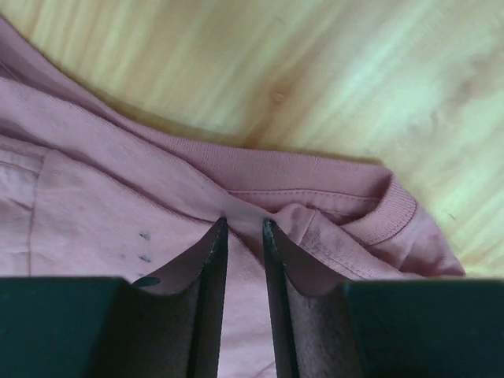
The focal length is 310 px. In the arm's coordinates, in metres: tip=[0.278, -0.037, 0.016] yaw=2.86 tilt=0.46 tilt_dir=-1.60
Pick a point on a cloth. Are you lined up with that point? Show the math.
Cloth: pixel (107, 196)
Going straight down, the gripper lands at: (246, 229)
Error right in the picture ≈ -0.068 m
Error up in the picture ≈ 0.015 m
Picture right, in the arm's axes = (cos(yaw), sin(yaw)) = (cos(2.86), sin(2.86)) = (-0.961, 0.278)
Picture up, in the arm's axes = (-sin(yaw), cos(yaw)) = (-0.278, -0.961)
Move = error right × picture right + error up × picture up = -0.068 × (-0.961, 0.278) + 0.015 × (-0.278, -0.961) = (0.061, -0.033) m
New position = tip + move = (0.278, -0.037) + (0.061, -0.033) = (0.339, -0.070) m
Distance to move = √(0.061² + (-0.033)²) = 0.069 m
Lined up (within 0.02 m)? 0.069 ≥ 0.02, so no
